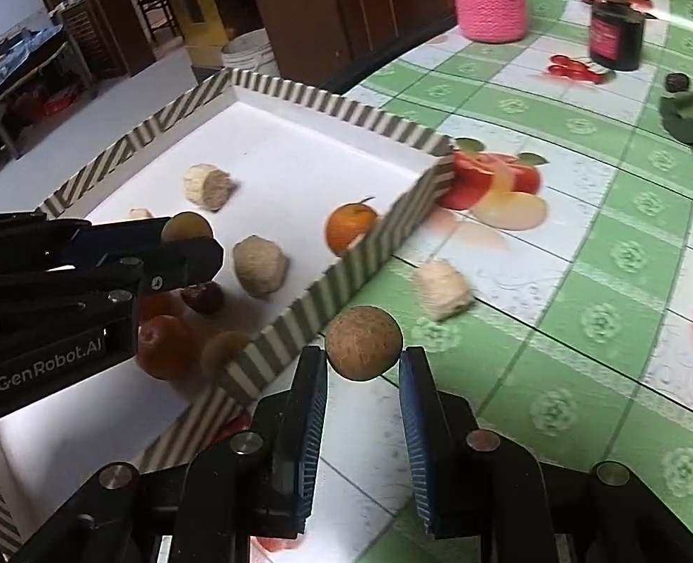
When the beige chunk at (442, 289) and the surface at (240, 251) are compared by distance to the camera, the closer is the beige chunk at (442, 289).
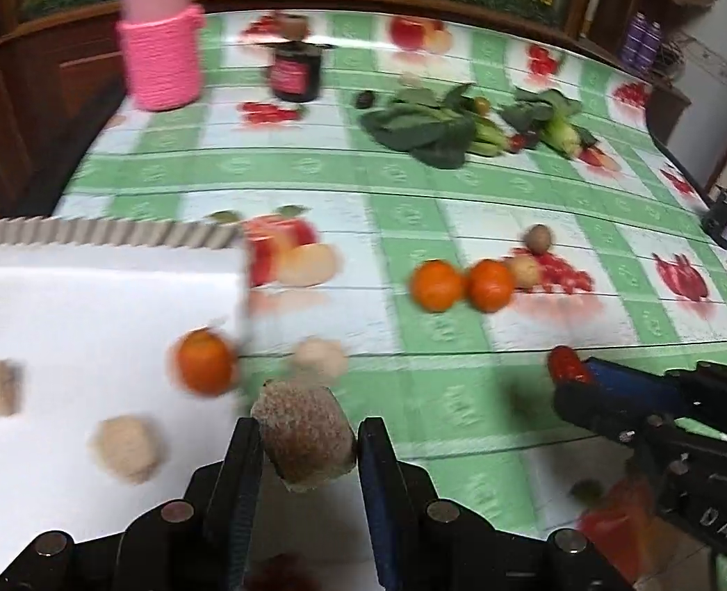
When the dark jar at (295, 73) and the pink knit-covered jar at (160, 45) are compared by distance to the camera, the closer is the pink knit-covered jar.
